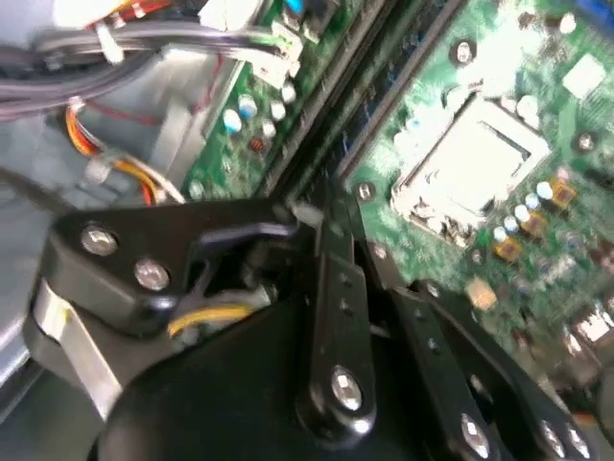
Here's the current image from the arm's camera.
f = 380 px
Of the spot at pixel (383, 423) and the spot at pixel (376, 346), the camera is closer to the spot at pixel (383, 423).
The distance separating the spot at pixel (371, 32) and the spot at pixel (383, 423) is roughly 144mm.
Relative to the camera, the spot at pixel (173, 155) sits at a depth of 191mm.
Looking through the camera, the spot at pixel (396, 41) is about 156mm away.
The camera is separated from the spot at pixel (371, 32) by 154mm.
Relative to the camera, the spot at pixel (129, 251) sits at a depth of 76mm.
